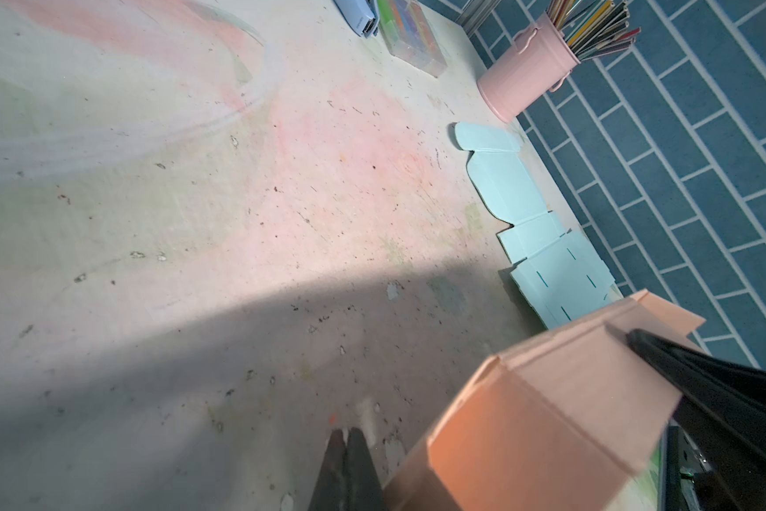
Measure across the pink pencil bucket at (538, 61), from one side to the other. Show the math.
Physical size: about 8.8 cm
Edge pixels: (508, 48), (543, 93)
Size in pixels = sqrt((543 - 508)^2 + (93 - 48)^2) = 57 px
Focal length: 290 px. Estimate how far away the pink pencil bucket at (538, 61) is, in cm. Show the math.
Depth = focal length * physical size / size in pixels = 290 * 8.8 / 57 = 44.8 cm
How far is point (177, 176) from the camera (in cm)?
15.6
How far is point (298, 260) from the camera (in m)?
0.177
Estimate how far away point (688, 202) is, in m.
0.501
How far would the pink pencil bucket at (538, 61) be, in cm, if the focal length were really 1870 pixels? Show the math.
Depth = focal length * physical size / size in pixels = 1870 * 8.8 / 57 = 288.7 cm
